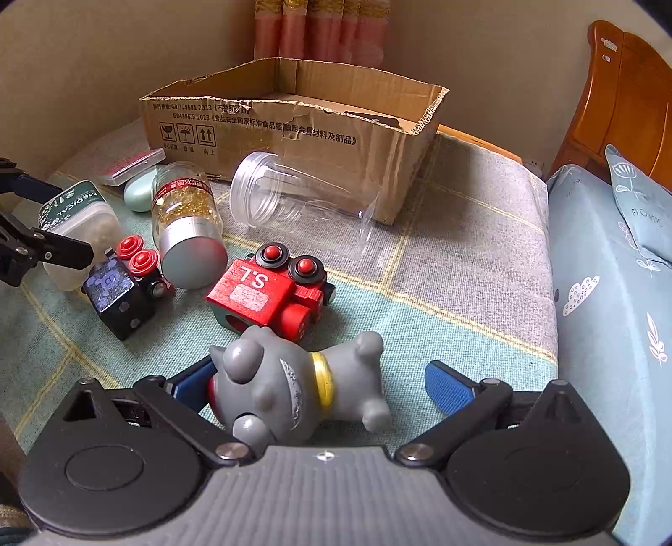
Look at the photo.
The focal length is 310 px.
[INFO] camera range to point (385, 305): 18.4 cm
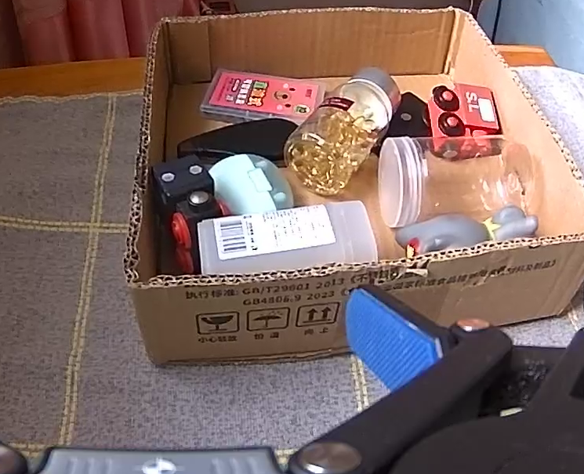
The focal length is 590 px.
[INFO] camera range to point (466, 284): 28.4 cm
